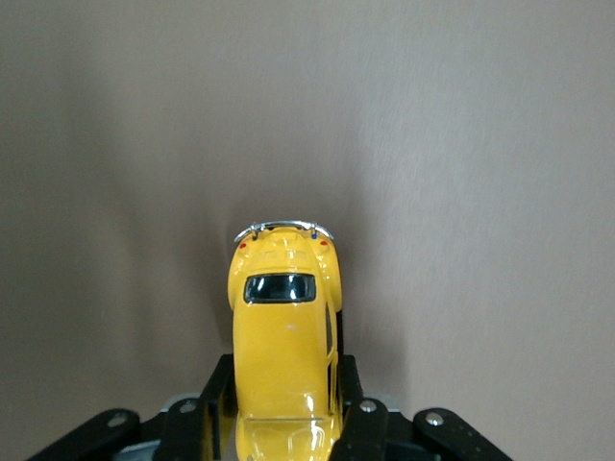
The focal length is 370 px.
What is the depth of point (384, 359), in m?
0.164
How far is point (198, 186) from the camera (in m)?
0.161
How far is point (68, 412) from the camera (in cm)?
17.5
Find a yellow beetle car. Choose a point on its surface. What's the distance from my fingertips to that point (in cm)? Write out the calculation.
Where the fingertips would meet: at (287, 375), depth ~ 16.4 cm
Yellow beetle car: at (284, 285), depth ~ 13.2 cm
Ahead = object depth - fingertip depth = 13.2 - 16.4 = -3.2 cm
Right of the fingertips ~ 0.1 cm
Down from the fingertips ~ -4.4 cm
Total distance = sqrt(ahead**2 + right**2 + down**2) = sqrt((-3.2)**2 + 0.1**2 + (-4.4)**2) = 5.4 cm
